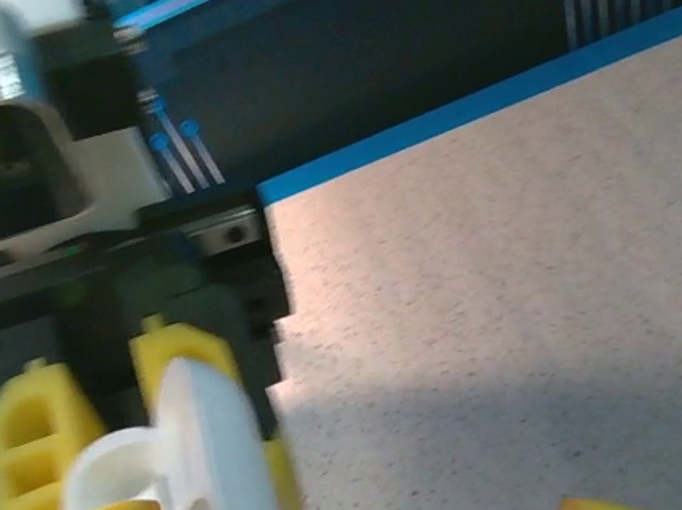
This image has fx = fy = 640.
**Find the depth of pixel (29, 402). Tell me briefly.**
135mm, roughly.

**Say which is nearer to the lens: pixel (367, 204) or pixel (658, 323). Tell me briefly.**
The closer one is pixel (658, 323).

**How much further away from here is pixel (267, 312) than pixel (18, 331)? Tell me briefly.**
About 39mm.

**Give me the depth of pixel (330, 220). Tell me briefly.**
I'd estimate 642mm.

